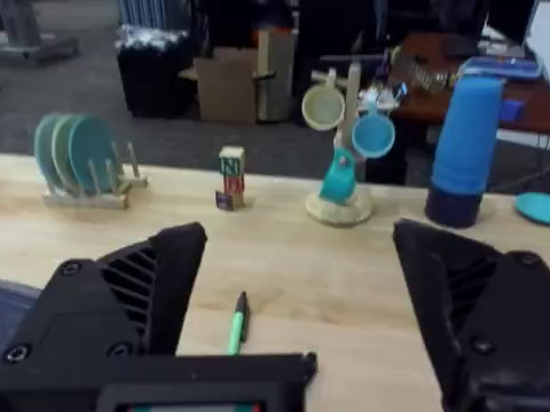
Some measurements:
Answer this for the image: point x=442, y=183 closer to the camera than point x=117, y=92? Return a boolean. true
Depth of point x=325, y=270 from the viewer? 0.509 m
Which is at less depth: point x=524, y=62 or point x=406, y=342? point x=406, y=342
